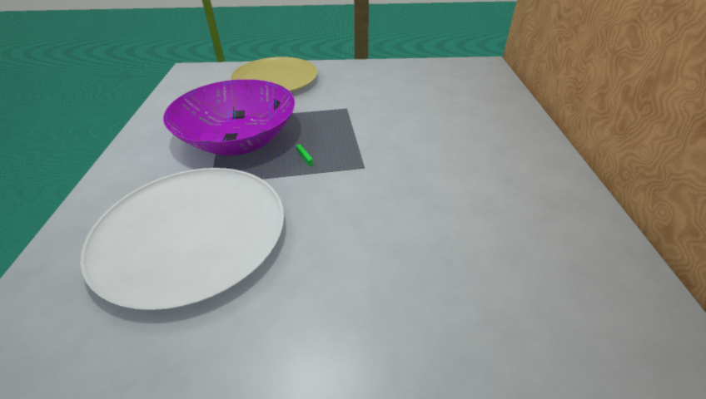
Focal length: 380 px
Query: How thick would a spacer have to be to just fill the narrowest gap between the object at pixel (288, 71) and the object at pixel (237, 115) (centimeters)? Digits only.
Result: 4.3
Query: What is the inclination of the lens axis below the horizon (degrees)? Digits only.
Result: 42
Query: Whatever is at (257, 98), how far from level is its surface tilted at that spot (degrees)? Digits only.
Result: 50
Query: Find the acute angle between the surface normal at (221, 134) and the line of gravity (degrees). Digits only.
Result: 0
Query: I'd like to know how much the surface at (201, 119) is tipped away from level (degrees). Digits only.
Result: 46
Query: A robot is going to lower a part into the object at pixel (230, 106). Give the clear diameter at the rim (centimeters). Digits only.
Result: 23.7
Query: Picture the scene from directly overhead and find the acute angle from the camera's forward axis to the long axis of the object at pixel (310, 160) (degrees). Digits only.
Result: 29
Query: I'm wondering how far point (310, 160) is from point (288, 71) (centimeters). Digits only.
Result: 40.5
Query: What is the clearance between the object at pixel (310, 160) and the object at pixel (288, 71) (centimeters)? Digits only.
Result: 21.2
